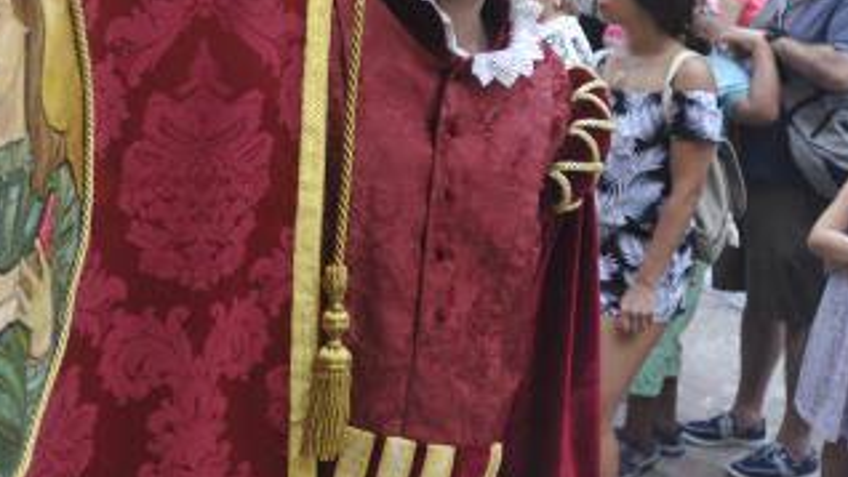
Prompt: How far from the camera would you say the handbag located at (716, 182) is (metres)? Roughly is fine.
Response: approx. 3.06 metres

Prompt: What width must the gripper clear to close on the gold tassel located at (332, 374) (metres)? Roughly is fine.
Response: approx. 0.04 metres

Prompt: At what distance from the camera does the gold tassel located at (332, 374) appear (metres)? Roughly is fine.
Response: approx. 1.38 metres

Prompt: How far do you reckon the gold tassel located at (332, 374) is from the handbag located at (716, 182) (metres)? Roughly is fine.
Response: approx. 1.96 metres

